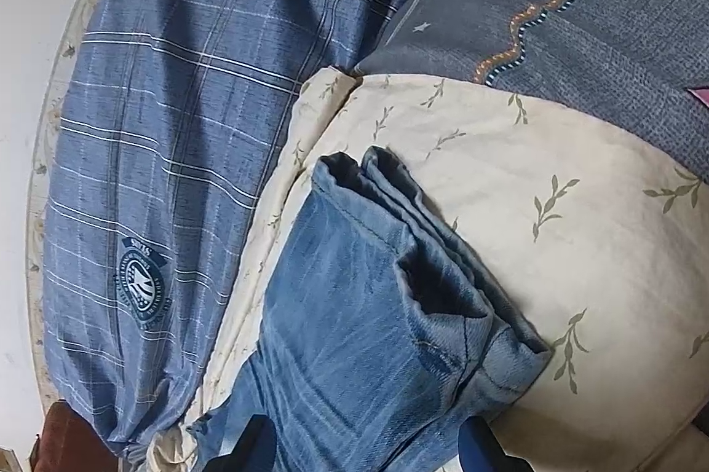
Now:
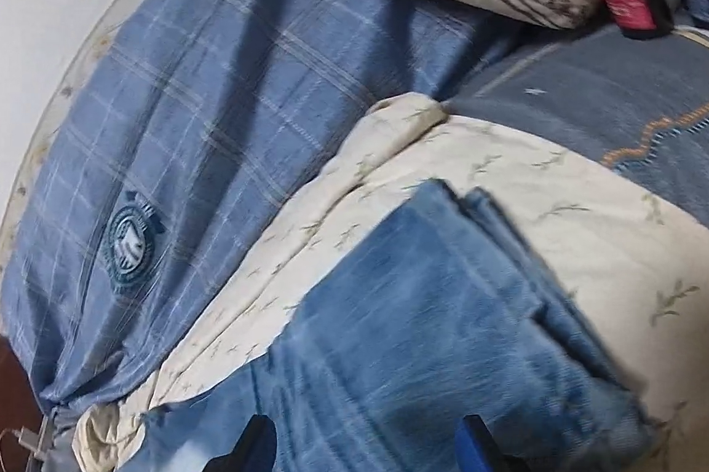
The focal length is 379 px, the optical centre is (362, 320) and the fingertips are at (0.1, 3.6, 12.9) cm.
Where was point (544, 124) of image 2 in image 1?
[428, 58]
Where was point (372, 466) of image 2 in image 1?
[324, 426]
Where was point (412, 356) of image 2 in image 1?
[336, 322]
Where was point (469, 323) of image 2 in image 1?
[374, 279]
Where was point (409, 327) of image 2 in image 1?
[331, 296]
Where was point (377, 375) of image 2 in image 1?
[315, 346]
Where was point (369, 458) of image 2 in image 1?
[321, 420]
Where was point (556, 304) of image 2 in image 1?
[431, 242]
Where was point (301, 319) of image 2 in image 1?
[267, 312]
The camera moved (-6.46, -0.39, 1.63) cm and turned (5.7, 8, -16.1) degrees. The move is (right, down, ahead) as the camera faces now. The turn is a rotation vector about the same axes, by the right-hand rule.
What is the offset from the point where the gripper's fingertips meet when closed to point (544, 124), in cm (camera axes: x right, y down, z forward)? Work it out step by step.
Match in image 1: (428, 58)
Lens distortion: too large to triangulate
Estimated depth ≈ 19.8 cm
Right of the camera ≈ 11.6 cm
Down from the camera ≈ -12.5 cm
From the fingertips = (right, down, depth) - fingertips = (11.6, -12.5, 19.8) - (0.1, 3.6, 12.9) = (11.5, -16.1, 6.9) cm
Between the fingers? no
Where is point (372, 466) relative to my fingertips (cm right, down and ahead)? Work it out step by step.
Match in image 1: (324, 426)
Lens distortion: small
With the camera's turn undone = (324, 426) rotated by (-5.7, -8, 16.1) degrees = (232, 448)
Shift in x = 232 - 372 = -140 px
Pixels from centre = 232 - 362 = -130 px
Depth = (focal length * move right - pixels from centre * move ahead) / shift = (379 * (-6.46) - (-130) * 1.63) / (-140) = (-2448.34 - (-211.9)) / (-140) = -2236.44 / (-140) = 16.0 cm
Right of the camera ≈ 0.4 cm
Down from the camera ≈ 6.5 cm
From the fingertips = (right, down, depth) - fingertips = (0.4, 6.5, 16.0) - (0.1, 3.6, 12.9) = (0.3, 2.9, 3.1) cm
Between the fingers? no
